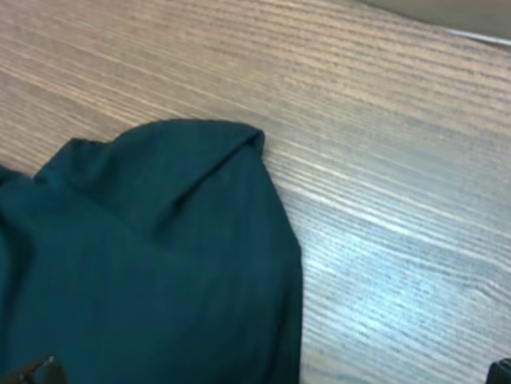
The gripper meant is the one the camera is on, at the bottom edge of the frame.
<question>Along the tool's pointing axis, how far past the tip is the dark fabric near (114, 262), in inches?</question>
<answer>7.7</answer>
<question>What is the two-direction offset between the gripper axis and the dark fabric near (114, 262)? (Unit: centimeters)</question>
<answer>left by 11.2, down by 8.6</answer>
